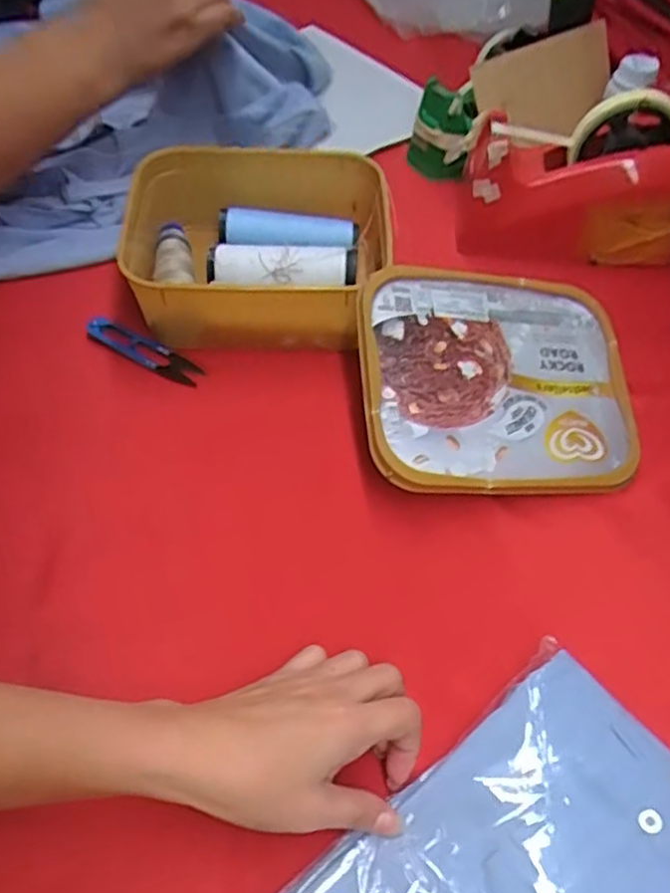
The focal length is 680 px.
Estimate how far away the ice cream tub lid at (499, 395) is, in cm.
47.2
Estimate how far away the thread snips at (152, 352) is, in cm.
51.7
